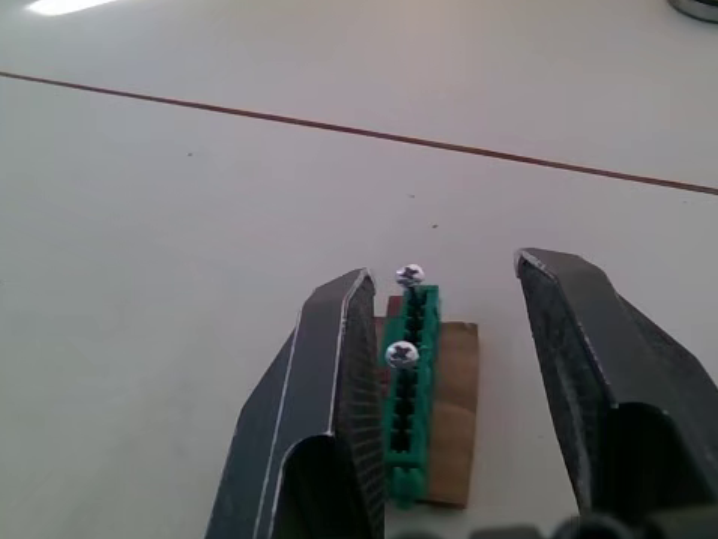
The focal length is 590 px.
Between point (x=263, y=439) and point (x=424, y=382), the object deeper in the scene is point (x=424, y=382).
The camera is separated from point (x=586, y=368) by 6.6 centimeters.
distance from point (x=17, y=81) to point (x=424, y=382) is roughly 24.5 centimeters
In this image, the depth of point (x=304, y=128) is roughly 20.9 centimeters.
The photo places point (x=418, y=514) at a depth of 11.6 centimeters.
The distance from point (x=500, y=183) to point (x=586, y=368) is 11.5 centimeters.
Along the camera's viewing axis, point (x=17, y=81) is 26.4 centimeters out.
